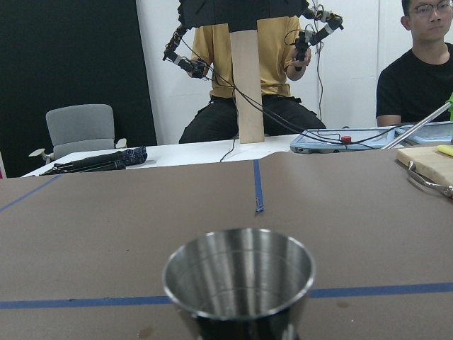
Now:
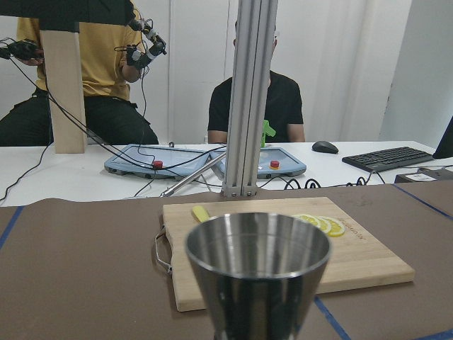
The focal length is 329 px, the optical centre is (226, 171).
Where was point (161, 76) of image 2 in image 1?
[311, 77]
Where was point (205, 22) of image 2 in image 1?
[354, 16]
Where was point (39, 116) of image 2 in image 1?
[219, 117]
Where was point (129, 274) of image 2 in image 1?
[399, 196]
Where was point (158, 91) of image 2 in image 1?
[308, 93]
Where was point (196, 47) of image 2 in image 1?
[345, 43]
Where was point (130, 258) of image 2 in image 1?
[390, 186]
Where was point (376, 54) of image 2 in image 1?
out of view
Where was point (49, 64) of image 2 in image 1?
[236, 61]
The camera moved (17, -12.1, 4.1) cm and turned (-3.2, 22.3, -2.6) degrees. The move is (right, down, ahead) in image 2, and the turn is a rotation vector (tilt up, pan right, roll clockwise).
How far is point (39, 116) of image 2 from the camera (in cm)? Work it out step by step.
Match in image 1: (219, 117)
Lens distortion: small
Without the rotation = (219, 117) rotated by (3.2, -22.3, 2.6) degrees = (85, 89)
Parallax in x = 85 - 39 = 46 px
Pixels from centre = 85 - 226 = -141 px
Depth = (focal length * move right - pixels from centre * move ahead) / parallax = (329 * 17 - (-141) * 4.1) / 46 = (5593 - (-578.1)) / 46 = 6171.1 / 46 = 134.2 cm
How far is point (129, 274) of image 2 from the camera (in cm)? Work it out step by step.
Match in image 1: (399, 196)
Lens distortion: small
Without the rotation = (399, 196) rotated by (3.2, -22.3, 2.6) degrees = (256, 180)
Parallax in x = 256 - 129 = 127 px
Pixels from centre = 256 - 226 = 30 px
Depth = (focal length * move right - pixels from centre * move ahead) / parallax = (329 * 17 - 30 * 4.1) / 127 = (5593 - 123) / 127 = 5470 / 127 = 43.1 cm
